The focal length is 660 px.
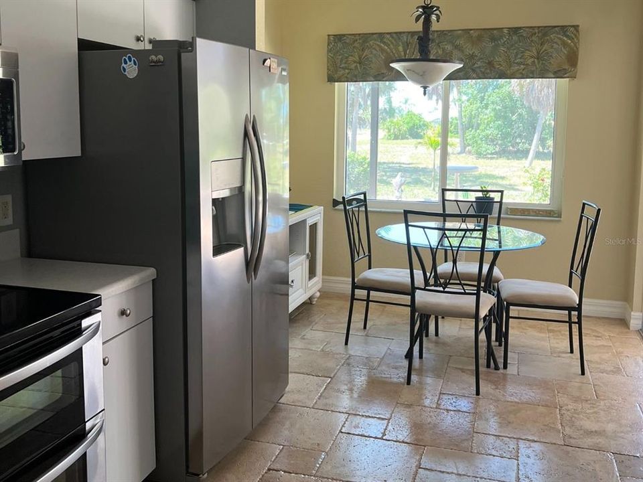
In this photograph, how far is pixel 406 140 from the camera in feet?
17.9

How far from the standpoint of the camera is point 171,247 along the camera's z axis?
2.54 meters

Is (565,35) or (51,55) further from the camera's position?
(565,35)

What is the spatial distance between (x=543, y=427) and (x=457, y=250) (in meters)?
1.02

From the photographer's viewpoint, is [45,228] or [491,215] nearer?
[45,228]

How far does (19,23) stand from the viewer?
2.22 meters

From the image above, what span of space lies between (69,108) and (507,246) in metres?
2.48

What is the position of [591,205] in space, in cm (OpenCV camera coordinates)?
(164, -22, 404)

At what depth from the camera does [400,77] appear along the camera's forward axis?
17.1ft

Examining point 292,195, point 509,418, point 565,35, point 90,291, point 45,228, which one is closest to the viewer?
point 90,291

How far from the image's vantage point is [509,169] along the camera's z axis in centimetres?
525

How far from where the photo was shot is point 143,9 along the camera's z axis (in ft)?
9.60

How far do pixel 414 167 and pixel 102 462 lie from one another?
151 inches

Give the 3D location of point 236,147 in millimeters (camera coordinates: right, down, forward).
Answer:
(-348, -384, 2729)

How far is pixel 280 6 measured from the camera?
5.43 m

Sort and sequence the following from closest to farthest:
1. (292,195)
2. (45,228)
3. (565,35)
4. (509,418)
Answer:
(45,228) → (509,418) → (565,35) → (292,195)

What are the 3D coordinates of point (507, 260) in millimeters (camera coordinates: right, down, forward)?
(1466, 156, 5242)

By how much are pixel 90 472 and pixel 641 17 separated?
15.1 ft

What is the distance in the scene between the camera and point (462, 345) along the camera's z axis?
4426 millimetres

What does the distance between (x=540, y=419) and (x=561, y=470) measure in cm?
51

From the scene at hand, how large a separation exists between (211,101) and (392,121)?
3.18 m

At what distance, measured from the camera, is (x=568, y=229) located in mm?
5090

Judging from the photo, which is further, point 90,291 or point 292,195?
point 292,195
